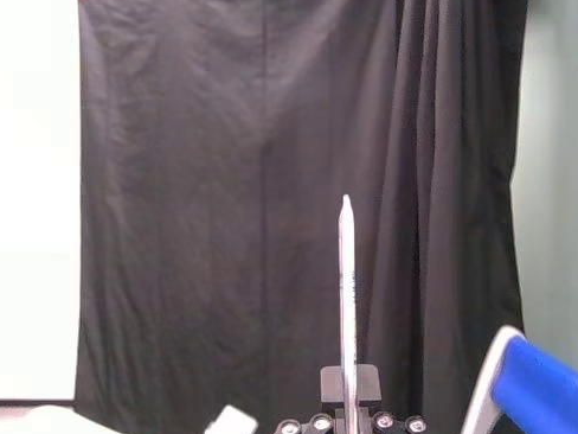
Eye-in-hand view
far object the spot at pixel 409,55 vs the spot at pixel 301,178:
The spot at pixel 301,178
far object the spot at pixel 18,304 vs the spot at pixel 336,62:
The spot at pixel 18,304
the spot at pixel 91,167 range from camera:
1.57 m
